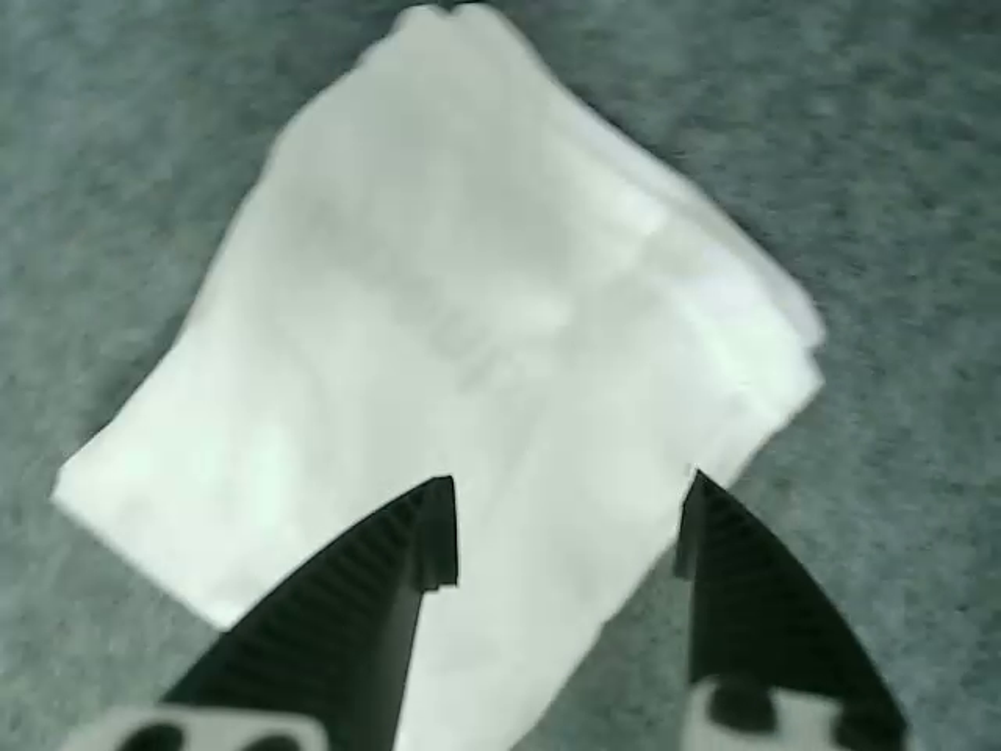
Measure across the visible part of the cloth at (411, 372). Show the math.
Actual size: about 16.2 cm
Endpoints: (233, 221), (645, 571)
Size in pixels = sqrt((645 - 233)^2 + (571 - 221)^2) = 541 px
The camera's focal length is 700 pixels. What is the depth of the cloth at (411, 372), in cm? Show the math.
Depth = focal length * actual size / size in pixels = 700 * 16.2 / 541 = 21.0 cm
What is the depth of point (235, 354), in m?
0.216
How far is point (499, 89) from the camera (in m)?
0.191
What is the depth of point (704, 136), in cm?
19.5
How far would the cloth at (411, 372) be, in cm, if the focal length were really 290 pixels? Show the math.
Depth = focal length * actual size / size in pixels = 290 * 16.2 / 541 = 8.7 cm
